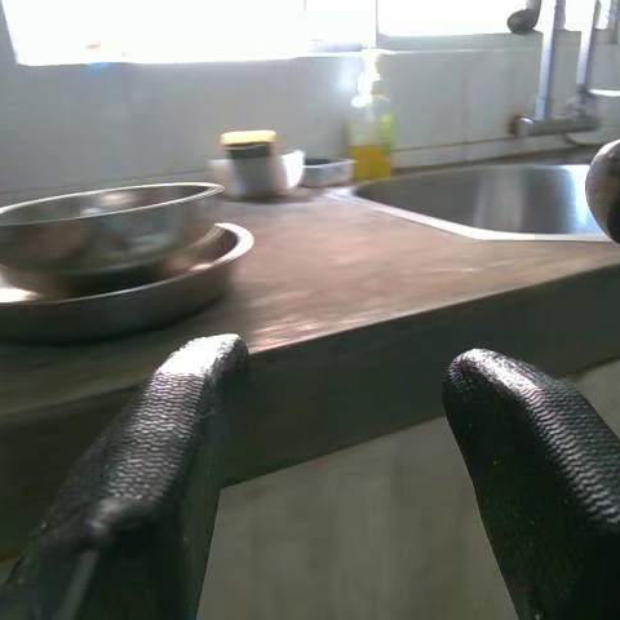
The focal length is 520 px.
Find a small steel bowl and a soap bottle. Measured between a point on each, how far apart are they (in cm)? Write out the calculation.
Small steel bowl: at (122, 229), depth ≈ 25.7 cm
Soap bottle: at (368, 122), depth ≈ 78.6 cm
Difference in the image plane ≈ 29.8 cm
Depth difference = 78.6 - 25.7 = 52.9 cm
Straight-line distance = sqrt(difference in the image plane^2 + depth difference^2) = sqrt(29.8^2 + 52.9^2) = 60.7 cm
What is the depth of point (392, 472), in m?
0.33
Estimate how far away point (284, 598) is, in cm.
32.9
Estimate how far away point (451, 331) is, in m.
0.29
